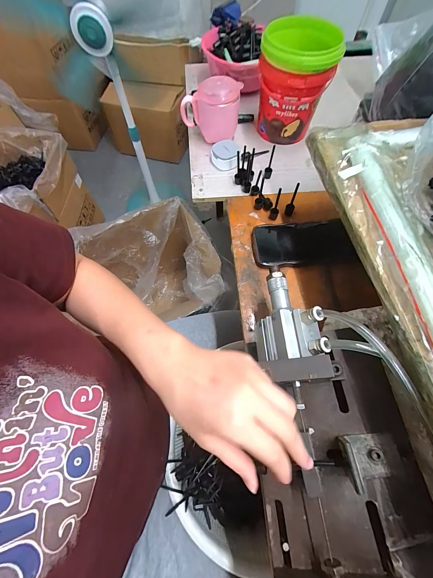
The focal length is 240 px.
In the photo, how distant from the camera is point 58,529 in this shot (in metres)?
0.162

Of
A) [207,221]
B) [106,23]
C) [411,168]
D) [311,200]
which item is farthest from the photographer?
[207,221]

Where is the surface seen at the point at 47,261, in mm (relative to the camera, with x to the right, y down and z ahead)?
(-164, -27, 237)

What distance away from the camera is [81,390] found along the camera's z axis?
19.8 centimetres

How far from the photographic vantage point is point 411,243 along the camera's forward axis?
0.725ft

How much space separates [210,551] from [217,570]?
3.1 cm

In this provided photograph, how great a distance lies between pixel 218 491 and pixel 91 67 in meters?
1.994

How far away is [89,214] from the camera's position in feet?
3.818

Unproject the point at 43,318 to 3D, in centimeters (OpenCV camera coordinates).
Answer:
(-13.6, 2.3, 19.2)

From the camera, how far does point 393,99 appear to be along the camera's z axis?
1.200ft

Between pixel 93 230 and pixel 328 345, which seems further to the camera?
pixel 93 230

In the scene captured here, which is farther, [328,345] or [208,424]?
[328,345]

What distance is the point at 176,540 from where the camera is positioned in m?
0.371

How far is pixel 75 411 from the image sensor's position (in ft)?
0.635

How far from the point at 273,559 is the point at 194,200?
486mm

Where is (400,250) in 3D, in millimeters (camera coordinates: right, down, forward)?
(169, -36, 224)

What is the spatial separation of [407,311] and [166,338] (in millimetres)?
211

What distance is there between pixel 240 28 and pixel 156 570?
0.999 m

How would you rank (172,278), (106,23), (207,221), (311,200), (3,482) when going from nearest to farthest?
(3,482)
(311,200)
(106,23)
(172,278)
(207,221)

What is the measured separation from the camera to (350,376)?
0.879 feet

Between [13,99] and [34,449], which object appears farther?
[13,99]

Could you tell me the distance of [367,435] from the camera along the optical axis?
0.789 feet

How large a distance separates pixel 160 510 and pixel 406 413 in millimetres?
384
